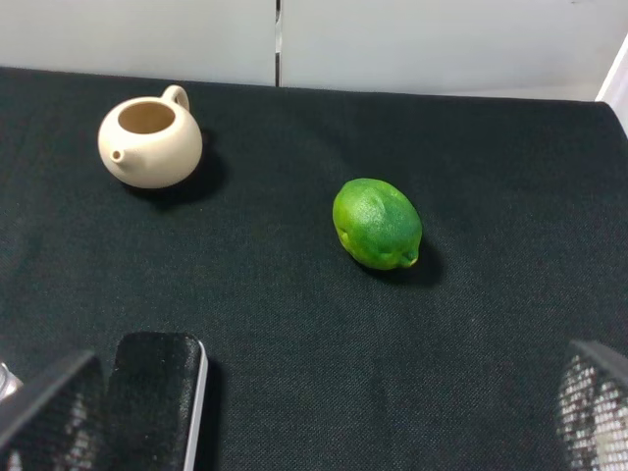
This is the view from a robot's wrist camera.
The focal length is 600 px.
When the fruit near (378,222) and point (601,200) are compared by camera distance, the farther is point (601,200).
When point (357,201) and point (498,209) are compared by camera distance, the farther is point (498,209).
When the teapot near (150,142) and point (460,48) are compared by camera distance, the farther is point (460,48).
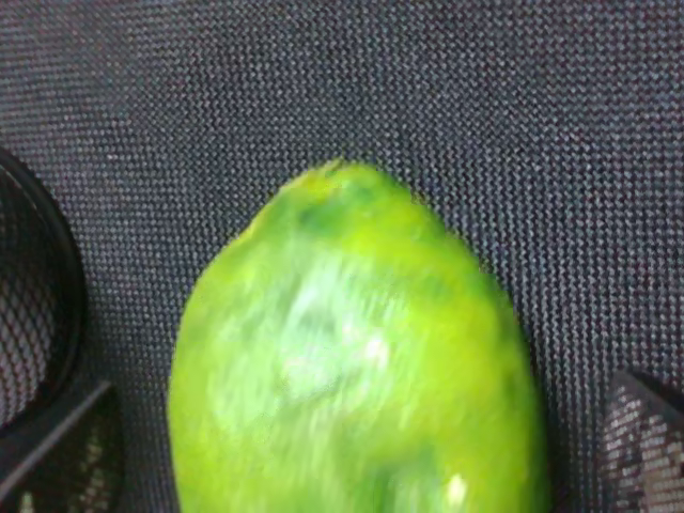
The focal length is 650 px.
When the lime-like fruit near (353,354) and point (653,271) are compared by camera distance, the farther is point (653,271).
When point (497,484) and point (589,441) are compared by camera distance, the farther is point (589,441).
